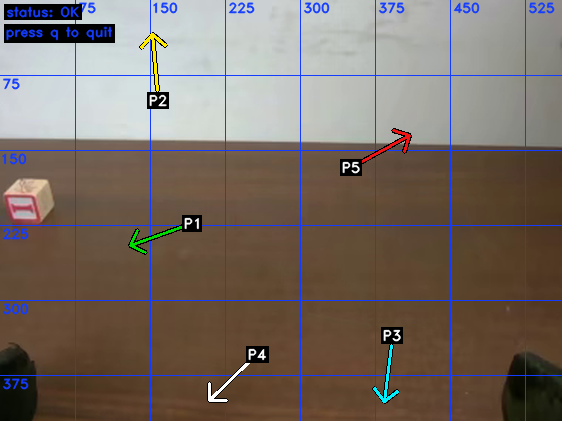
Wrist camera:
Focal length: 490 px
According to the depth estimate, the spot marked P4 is 294 mm from the camera.
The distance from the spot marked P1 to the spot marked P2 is 269 mm.
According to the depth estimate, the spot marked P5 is 625 mm from the camera.
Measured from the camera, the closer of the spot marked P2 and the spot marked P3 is the spot marked P3.
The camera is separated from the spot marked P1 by 428 mm.
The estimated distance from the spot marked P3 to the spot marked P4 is 105 mm.
